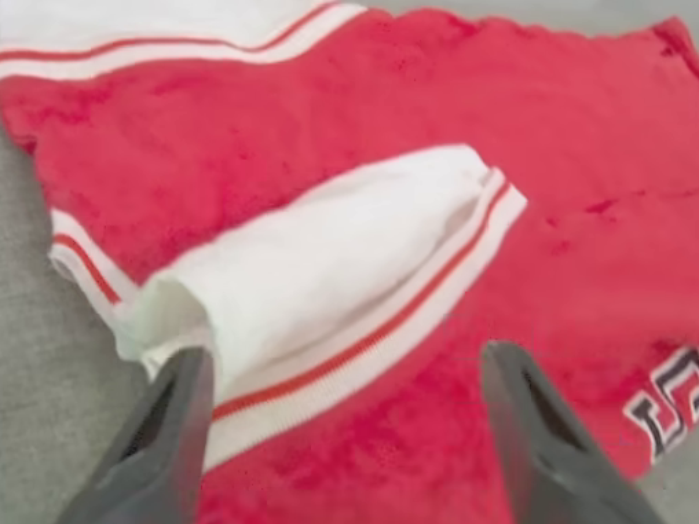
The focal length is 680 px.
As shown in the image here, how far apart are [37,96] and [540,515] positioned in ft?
0.716

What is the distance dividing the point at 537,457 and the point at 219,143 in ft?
0.629

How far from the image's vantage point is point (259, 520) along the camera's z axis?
0.577ft

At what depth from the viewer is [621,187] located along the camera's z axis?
32.8 centimetres

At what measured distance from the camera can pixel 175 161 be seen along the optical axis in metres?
0.236

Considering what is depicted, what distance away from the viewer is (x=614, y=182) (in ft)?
1.080

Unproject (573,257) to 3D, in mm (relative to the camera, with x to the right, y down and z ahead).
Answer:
(95, -2, 291)

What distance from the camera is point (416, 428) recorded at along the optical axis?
0.202 m

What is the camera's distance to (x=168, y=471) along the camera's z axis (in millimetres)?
81

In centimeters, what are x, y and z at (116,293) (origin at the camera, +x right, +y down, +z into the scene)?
(-6.9, 0.9, 20.1)

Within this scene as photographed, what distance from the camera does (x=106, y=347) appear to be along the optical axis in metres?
0.196

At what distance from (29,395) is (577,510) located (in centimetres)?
15.4

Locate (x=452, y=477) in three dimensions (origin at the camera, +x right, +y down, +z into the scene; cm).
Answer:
(3.0, 6.3, 19.8)

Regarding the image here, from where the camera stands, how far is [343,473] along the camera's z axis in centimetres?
18.9

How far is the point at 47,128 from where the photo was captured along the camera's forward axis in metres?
0.226

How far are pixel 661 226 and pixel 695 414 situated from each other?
9.9 centimetres
